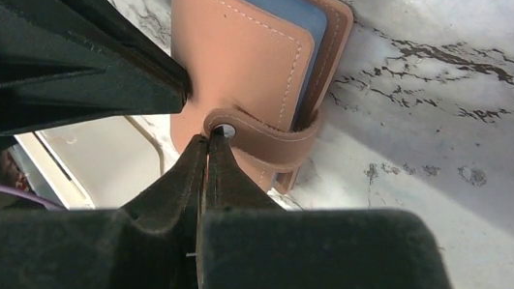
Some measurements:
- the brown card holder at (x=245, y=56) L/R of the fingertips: Right
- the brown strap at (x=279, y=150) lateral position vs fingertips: 2.5 centimetres right
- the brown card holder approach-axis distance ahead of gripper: 1.1 centimetres
